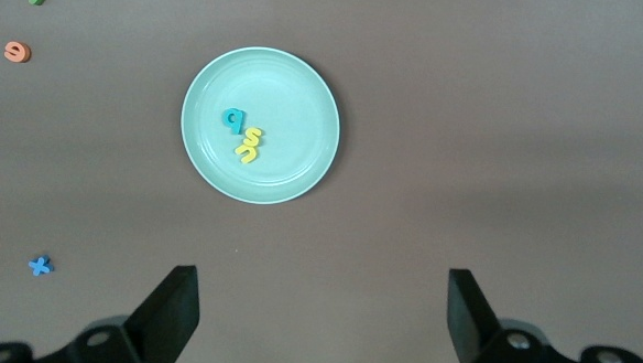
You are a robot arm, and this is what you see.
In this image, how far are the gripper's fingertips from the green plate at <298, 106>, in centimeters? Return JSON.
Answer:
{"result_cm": 39.4}
